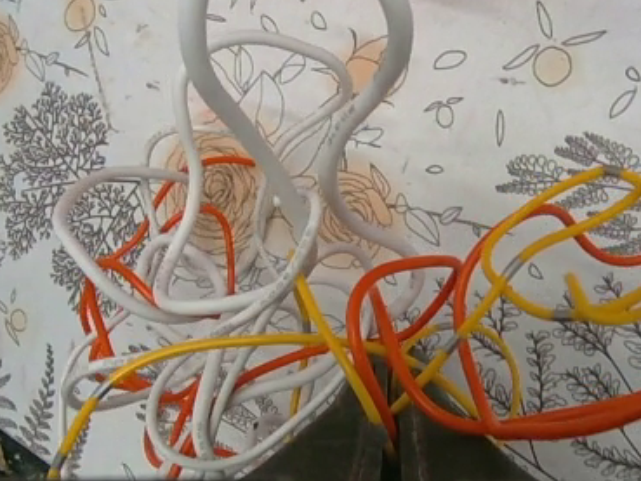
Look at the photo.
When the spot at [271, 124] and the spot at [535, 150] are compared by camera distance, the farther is the spot at [271, 124].
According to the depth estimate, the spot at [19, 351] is 23.8 cm from the camera.
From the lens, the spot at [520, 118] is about 16.1 cm away.
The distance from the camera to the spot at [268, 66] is 19.5 cm.
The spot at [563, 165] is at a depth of 15.5 cm.
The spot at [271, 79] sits 19.4 cm from the camera.
